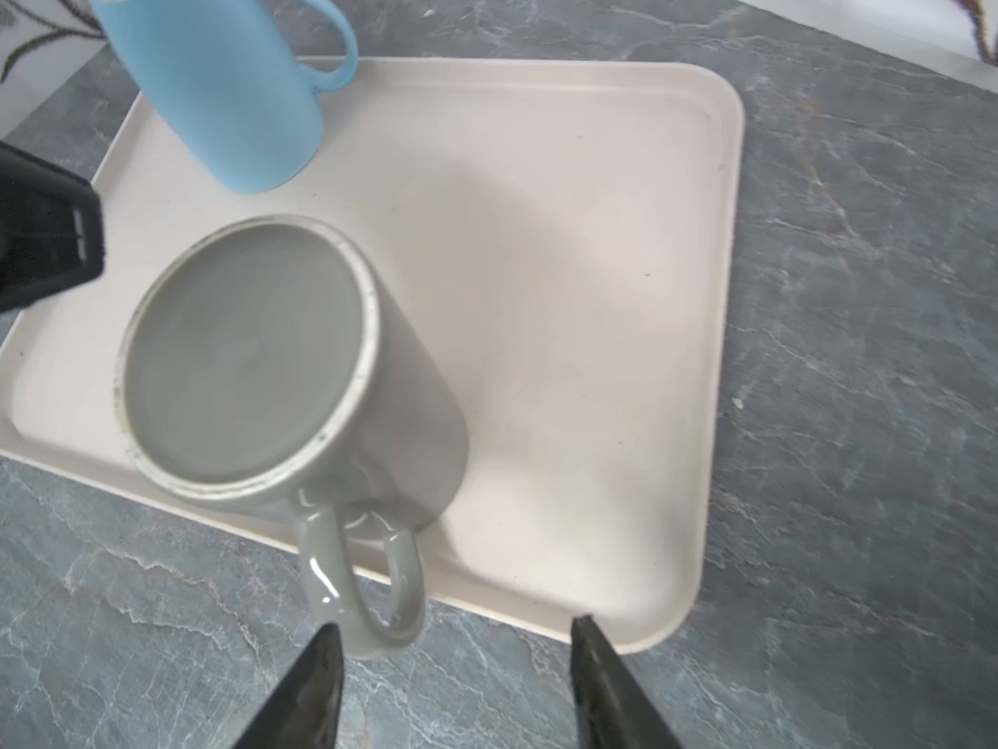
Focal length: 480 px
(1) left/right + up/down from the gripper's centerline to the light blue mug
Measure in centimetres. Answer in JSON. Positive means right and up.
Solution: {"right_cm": -11.8, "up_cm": 12.1}
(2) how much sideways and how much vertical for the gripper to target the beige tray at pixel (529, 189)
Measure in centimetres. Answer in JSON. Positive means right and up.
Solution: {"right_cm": 4.4, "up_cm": 5.7}
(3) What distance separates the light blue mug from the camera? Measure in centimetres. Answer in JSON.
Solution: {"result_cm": 22.3}
